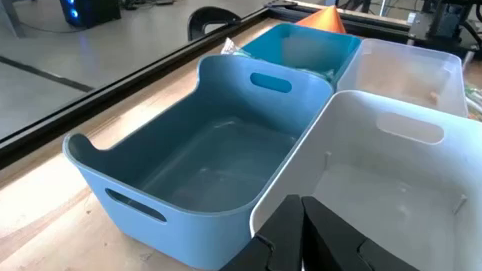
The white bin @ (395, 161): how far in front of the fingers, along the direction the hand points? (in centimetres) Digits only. 19.1
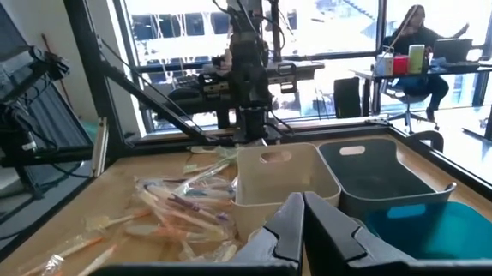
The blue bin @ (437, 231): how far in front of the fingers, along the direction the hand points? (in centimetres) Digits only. 18.7
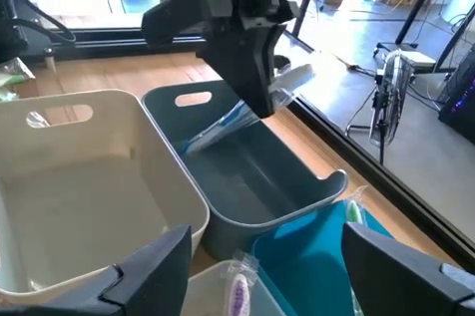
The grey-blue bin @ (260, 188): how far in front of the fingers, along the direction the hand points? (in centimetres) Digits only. 25.0
